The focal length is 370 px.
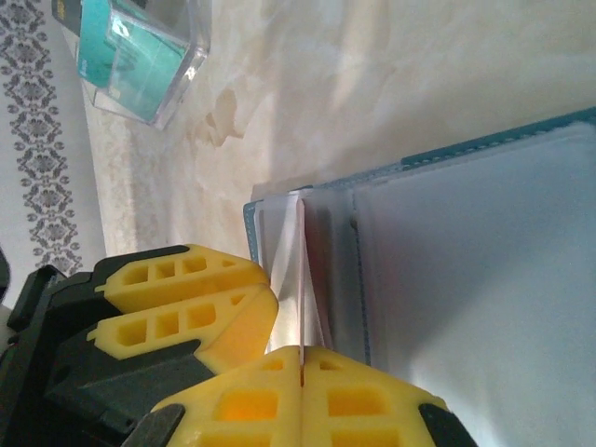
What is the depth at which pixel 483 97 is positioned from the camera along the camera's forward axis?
0.085m

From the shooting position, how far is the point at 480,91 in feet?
0.279

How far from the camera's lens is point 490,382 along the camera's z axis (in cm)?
9.0

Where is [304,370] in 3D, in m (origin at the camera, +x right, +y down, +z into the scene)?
(0.001, 0.030, 0.076)

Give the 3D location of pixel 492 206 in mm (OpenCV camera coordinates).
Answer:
(44, -5, 83)

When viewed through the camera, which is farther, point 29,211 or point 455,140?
point 29,211

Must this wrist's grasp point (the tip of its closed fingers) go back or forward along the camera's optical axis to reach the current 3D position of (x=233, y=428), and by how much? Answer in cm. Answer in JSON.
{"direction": "back", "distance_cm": 3.6}

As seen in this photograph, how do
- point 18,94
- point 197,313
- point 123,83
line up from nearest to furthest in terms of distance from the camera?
1. point 197,313
2. point 123,83
3. point 18,94

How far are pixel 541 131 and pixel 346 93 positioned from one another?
0.202 feet

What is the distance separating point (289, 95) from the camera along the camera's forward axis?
0.146 metres

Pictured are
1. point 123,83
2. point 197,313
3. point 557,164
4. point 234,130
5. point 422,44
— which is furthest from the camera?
point 123,83

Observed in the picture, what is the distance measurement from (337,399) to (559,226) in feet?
0.185

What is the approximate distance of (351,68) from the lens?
11.7 centimetres

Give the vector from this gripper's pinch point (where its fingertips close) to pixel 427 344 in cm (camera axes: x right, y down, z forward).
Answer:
(3.6, -0.3, 0.9)

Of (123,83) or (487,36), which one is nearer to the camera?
(487,36)

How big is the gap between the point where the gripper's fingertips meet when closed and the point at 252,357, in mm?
45

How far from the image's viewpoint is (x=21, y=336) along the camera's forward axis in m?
0.131

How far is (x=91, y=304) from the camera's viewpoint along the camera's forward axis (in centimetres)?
13.8

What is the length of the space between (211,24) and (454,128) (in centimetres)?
15.3

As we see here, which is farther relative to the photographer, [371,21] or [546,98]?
[371,21]

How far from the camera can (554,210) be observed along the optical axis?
0.242 feet

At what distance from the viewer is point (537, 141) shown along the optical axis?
7.5cm

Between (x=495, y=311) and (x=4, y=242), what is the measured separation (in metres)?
0.742

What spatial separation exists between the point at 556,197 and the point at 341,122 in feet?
0.229

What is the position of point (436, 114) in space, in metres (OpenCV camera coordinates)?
(0.036, -0.030, 0.095)

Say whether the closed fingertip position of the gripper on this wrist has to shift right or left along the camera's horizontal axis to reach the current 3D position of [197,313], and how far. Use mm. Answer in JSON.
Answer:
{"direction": "left", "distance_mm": 37}

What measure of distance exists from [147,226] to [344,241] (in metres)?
0.292
